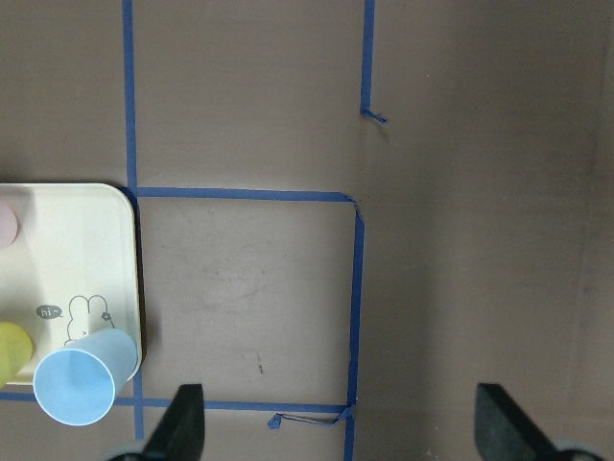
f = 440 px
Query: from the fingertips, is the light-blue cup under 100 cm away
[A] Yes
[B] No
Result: A
